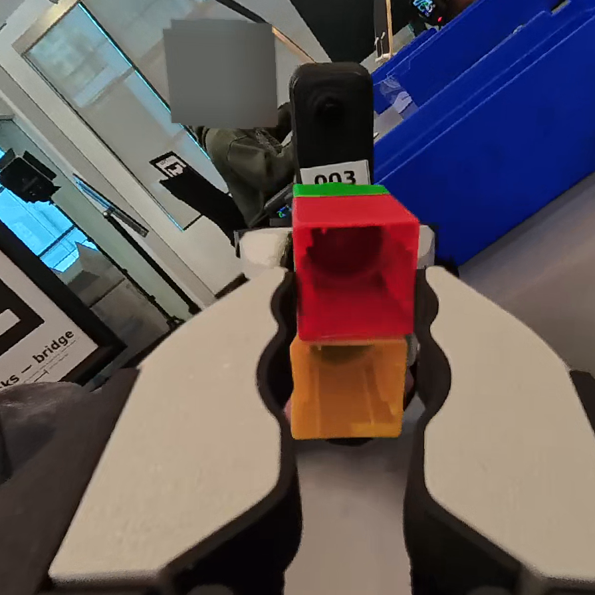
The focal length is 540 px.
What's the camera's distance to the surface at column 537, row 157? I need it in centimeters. 40.7 centimeters.
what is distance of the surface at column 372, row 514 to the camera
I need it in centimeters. 27.8 centimeters.
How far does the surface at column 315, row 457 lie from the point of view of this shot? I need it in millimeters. 366 millimeters.
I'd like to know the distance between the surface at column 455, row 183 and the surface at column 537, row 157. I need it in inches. 2.7 inches.
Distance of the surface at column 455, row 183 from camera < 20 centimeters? No.
